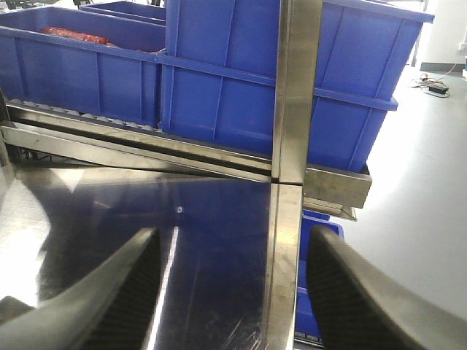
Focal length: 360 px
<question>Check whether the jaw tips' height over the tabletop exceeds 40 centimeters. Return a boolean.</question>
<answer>false</answer>
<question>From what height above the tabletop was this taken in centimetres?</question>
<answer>34.8 centimeters</answer>
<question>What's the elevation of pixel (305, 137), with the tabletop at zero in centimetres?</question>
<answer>10.0 centimeters</answer>
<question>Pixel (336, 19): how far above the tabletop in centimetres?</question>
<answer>28.9 centimeters</answer>
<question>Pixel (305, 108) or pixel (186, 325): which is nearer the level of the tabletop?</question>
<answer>pixel (186, 325)</answer>
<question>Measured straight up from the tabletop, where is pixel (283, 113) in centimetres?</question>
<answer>14.0 centimeters</answer>
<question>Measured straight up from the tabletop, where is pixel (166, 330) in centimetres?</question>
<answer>0.0 centimeters</answer>
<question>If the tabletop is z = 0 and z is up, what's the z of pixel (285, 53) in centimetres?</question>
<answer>24.2 centimeters</answer>
